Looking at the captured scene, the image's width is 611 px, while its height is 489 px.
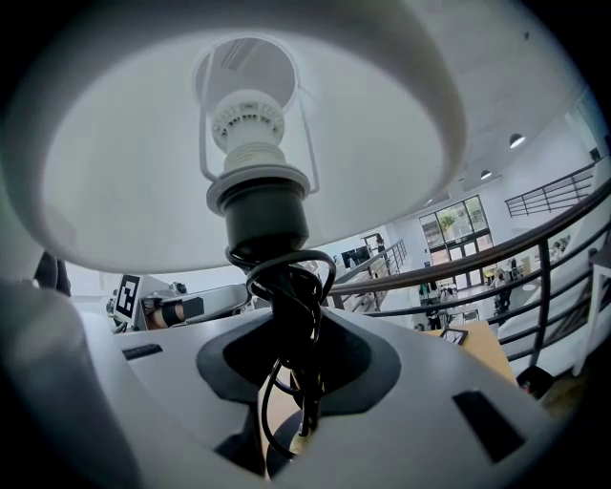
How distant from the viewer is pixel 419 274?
677 millimetres

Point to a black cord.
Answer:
[286, 287]

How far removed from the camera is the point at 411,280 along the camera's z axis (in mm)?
702

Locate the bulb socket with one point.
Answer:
(249, 144)
